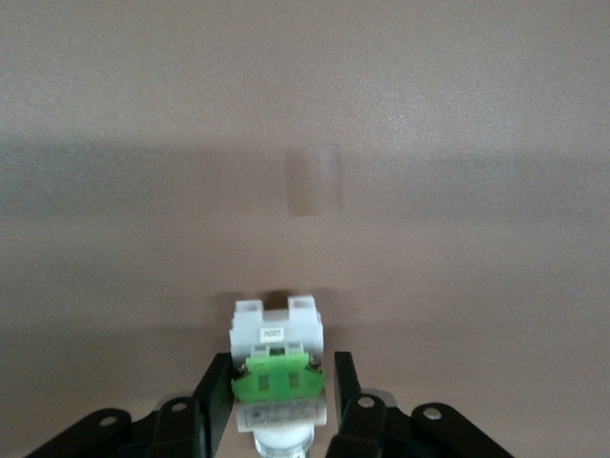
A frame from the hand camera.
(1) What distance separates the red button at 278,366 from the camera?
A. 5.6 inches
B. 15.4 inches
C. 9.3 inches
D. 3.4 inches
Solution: A.
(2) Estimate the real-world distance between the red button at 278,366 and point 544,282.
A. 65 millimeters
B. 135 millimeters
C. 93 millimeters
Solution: B.
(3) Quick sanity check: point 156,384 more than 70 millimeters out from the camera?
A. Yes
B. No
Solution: A.
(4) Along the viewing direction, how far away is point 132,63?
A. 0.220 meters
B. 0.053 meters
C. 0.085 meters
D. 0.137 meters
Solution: D.
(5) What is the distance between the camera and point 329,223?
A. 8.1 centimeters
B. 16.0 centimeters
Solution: B.
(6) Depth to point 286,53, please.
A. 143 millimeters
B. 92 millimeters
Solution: A.
